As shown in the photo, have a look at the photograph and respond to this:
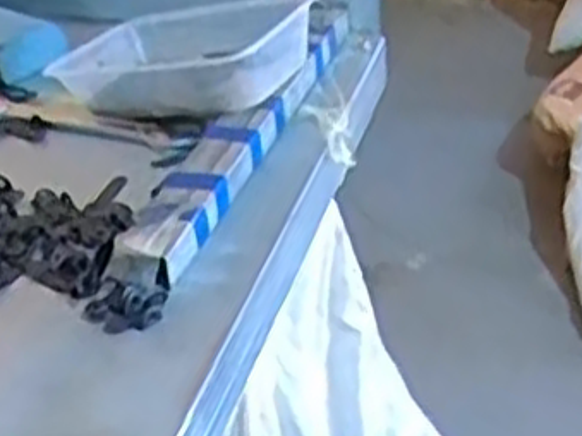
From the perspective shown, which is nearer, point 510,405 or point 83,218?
point 83,218

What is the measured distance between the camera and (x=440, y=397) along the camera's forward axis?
6.041ft

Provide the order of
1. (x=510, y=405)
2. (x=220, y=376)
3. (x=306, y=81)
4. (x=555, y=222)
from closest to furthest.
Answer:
1. (x=220, y=376)
2. (x=306, y=81)
3. (x=510, y=405)
4. (x=555, y=222)

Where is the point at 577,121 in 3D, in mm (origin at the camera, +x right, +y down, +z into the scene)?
(517, -175, 2001)

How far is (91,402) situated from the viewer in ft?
1.619

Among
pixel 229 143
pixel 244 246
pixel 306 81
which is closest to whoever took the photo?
pixel 244 246

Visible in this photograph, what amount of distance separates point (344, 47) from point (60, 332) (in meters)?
0.341

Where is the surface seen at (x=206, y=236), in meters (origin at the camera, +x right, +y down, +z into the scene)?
(-0.044, 0.009, 0.591)

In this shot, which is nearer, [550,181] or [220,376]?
[220,376]

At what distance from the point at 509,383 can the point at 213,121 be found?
1228mm

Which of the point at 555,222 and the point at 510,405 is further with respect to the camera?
the point at 555,222

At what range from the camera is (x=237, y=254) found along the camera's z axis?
0.571 meters

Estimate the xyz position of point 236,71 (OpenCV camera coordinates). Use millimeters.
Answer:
(-32, -87, 672)

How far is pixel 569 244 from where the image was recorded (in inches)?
76.20

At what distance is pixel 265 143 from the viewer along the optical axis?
2.217 feet

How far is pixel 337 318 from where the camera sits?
1383mm

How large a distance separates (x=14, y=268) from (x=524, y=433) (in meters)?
1.335

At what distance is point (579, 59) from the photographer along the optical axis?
7.483ft

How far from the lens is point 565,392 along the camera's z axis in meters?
1.790

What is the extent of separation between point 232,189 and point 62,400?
0.169 m

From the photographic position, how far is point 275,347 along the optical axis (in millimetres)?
1336

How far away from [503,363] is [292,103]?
1.197m

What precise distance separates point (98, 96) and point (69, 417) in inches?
11.20
